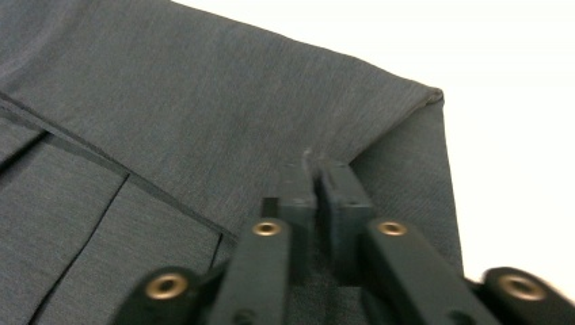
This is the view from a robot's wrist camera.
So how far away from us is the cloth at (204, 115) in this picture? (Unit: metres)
0.171 metres
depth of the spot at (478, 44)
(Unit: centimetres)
19.8 centimetres
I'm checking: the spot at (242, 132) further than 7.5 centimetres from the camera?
yes
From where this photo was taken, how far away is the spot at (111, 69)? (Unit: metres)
0.191 metres
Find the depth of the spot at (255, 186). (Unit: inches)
5.8 inches
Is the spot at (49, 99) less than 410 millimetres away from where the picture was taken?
yes
